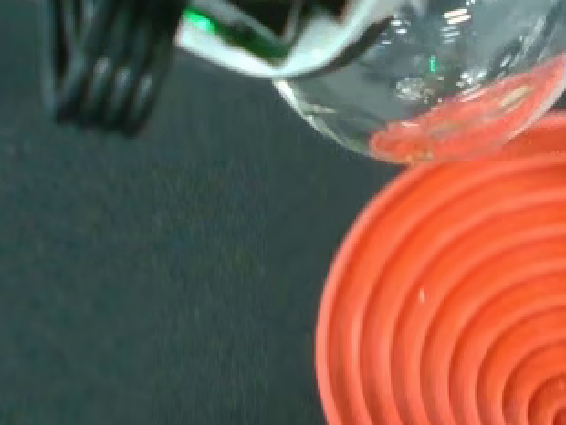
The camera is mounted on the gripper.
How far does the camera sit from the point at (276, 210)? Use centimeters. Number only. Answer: 27.5
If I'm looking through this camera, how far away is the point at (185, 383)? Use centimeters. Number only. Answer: 25.0
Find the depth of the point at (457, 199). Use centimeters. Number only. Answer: 20.9
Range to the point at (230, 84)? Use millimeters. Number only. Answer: 302
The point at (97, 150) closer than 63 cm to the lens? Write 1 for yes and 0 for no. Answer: 1
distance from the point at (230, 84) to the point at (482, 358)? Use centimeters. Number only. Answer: 12.2
